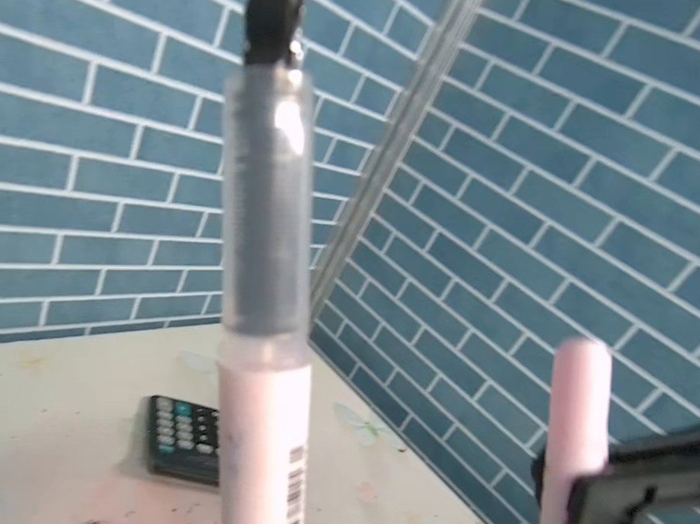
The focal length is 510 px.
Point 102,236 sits 0.56 m from the camera.
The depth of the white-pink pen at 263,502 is 0.06 m.
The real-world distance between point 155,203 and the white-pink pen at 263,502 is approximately 0.58 m.
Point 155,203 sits 0.59 m from the camera.
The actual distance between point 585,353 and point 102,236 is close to 0.55 m.
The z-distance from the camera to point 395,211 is 0.88 m.
